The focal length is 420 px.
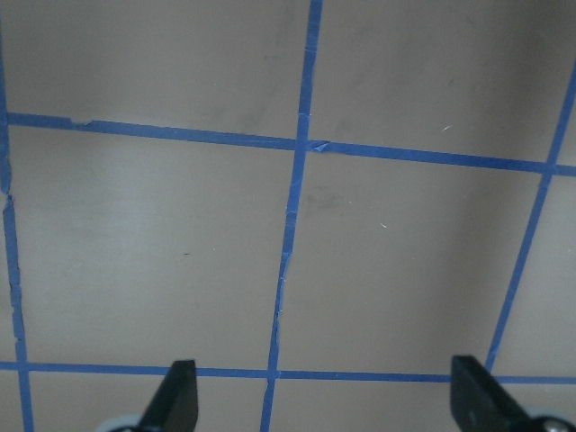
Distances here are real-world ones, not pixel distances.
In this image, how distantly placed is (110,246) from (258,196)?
14.0 cm

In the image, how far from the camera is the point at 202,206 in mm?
370

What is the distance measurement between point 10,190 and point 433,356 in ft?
1.426

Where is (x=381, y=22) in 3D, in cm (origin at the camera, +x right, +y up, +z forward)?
(7.4, 15.7, 33.7)

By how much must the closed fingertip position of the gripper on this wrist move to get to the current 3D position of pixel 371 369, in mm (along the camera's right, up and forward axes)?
(74, -104, 282)

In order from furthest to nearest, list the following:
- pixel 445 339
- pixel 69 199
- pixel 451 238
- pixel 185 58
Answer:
pixel 445 339 > pixel 451 238 > pixel 69 199 > pixel 185 58

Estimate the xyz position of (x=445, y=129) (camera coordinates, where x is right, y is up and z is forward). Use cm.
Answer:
(13.8, 7.8, 36.9)

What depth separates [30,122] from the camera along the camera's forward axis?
13.19 inches

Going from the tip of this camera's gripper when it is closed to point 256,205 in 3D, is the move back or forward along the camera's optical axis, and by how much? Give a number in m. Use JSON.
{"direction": "forward", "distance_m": 0.214}

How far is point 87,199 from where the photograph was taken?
0.358 metres

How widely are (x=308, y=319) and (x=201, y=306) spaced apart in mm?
106

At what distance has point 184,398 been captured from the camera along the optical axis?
0.422 ft

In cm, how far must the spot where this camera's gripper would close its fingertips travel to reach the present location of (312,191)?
23.0

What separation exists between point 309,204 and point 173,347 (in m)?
0.196

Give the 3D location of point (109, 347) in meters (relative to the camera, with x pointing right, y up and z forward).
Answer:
(-0.175, -0.127, 0.405)

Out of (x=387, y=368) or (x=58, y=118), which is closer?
(x=58, y=118)

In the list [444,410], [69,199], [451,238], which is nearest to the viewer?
[69,199]

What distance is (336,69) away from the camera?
1.132 ft

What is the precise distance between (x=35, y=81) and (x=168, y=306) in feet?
0.725

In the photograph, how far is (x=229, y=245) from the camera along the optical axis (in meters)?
0.384

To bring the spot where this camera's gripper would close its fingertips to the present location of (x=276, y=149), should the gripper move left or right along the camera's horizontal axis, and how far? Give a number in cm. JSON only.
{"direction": "left", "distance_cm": 2.3}

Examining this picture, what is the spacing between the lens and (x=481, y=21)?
1.126 ft

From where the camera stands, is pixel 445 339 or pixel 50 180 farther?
pixel 445 339

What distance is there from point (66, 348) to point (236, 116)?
10.87 inches

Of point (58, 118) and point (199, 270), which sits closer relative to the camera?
point (58, 118)

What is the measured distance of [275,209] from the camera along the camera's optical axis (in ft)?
1.239

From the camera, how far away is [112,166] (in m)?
0.352
